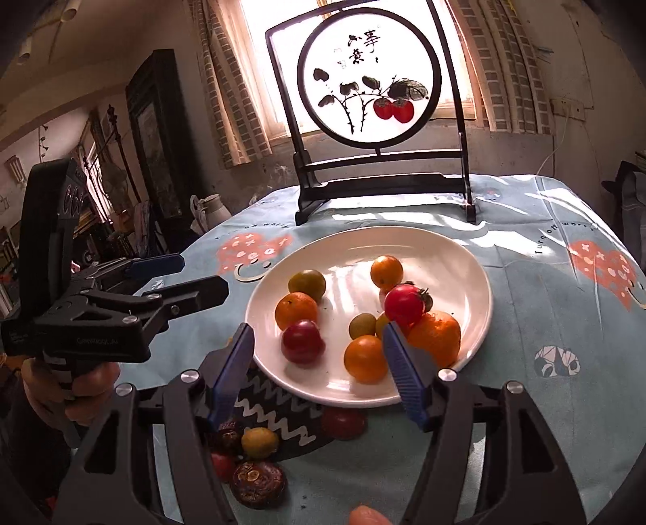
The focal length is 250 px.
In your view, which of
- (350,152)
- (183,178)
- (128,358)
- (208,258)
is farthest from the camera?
(183,178)

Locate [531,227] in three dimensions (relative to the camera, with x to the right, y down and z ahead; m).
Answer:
(0.330, -0.056, 0.280)

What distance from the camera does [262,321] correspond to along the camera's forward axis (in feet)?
0.843

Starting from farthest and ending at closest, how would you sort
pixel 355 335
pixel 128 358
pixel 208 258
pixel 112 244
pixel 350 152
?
pixel 112 244 → pixel 350 152 → pixel 208 258 → pixel 355 335 → pixel 128 358

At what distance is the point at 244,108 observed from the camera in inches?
40.63

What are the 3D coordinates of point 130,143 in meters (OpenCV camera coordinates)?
(-1.544, -0.977, 1.403)

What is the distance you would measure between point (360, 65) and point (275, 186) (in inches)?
35.36

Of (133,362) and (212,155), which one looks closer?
(133,362)

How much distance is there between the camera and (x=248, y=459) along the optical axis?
0.139 m

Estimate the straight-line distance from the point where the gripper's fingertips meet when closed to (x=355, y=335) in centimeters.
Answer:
9.2

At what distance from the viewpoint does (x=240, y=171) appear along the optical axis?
1.375m

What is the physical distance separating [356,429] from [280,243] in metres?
0.354

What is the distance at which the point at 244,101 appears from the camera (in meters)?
1.007

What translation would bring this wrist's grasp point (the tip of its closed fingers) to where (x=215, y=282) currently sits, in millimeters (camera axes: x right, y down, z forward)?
(-63, -26, 8)

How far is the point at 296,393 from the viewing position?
0.162m

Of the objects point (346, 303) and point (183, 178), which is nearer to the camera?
point (346, 303)

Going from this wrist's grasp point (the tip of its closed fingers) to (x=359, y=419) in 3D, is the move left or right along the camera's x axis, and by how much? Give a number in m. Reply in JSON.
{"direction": "right", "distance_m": 0.027}

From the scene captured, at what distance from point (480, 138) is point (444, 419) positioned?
1.111 meters

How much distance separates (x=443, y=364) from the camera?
153 millimetres

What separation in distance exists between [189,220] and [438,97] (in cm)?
158.0

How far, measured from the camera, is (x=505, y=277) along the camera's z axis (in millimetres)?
227

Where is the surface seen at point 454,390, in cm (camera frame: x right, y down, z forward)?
(4.3, 4.1, 6.4)

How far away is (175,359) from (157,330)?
0.702ft

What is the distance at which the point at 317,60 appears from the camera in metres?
0.383

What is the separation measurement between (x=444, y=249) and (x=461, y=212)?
0.175 metres

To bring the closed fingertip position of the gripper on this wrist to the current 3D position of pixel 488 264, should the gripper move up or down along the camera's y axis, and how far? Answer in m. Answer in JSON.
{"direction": "up", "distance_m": 0.035}

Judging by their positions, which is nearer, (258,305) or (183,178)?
(258,305)
